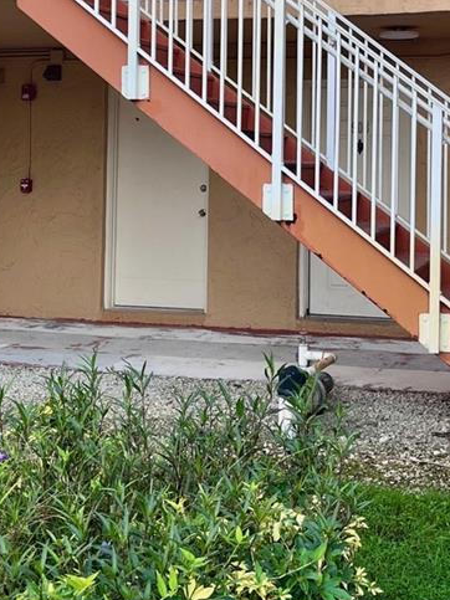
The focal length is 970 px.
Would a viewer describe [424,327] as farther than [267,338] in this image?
No

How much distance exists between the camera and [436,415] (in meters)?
6.37

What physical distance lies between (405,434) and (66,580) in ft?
12.4

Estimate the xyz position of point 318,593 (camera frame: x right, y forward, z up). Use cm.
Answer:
(25, 270, -75)

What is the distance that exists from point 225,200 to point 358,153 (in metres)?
1.34

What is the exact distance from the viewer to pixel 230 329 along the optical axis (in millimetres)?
9290

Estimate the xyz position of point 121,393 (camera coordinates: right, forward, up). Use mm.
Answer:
(-679, 6631, -591)

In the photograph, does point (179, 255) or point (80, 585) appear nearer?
point (80, 585)

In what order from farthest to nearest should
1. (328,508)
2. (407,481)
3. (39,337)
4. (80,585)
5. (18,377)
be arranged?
1. (39,337)
2. (18,377)
3. (407,481)
4. (328,508)
5. (80,585)

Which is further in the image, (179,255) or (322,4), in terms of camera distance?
(179,255)

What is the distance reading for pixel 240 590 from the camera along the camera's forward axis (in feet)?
8.35

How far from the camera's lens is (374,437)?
5.90m

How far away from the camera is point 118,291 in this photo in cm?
971

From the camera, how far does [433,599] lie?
3.74 m

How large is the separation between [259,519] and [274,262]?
6319 millimetres

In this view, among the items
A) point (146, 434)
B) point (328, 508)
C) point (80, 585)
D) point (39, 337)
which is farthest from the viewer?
point (39, 337)

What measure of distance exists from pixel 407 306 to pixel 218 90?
189 cm

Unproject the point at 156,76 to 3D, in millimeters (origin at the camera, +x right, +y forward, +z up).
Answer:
(-429, 5863, 1373)

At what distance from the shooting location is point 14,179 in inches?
388

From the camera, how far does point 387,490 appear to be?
494 cm

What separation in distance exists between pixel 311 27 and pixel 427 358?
117 inches

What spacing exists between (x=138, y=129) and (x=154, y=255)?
4.06 ft

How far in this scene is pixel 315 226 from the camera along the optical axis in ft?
18.5
